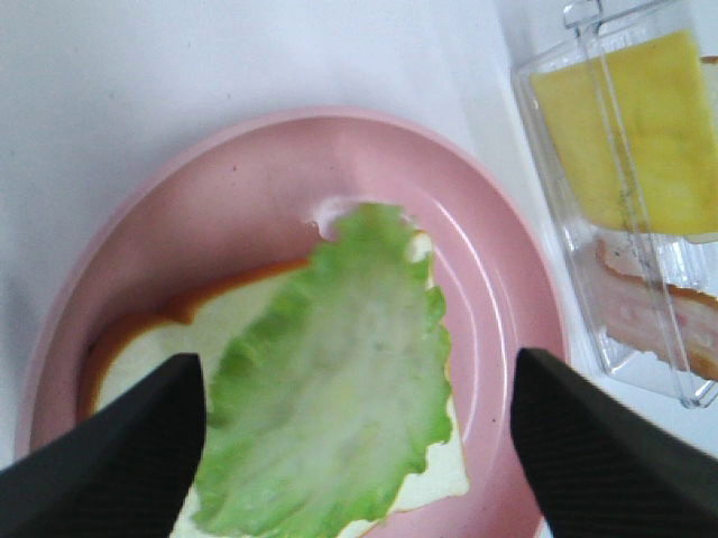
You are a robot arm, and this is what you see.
Aligning with the plate at 248,198. Lateral correction? Vertical correction? Round it. Don't use digits.

left four centimetres, up two centimetres

For this image, determine the depth of the plate at 248,198. Round it. Don't use digits.

nineteen centimetres

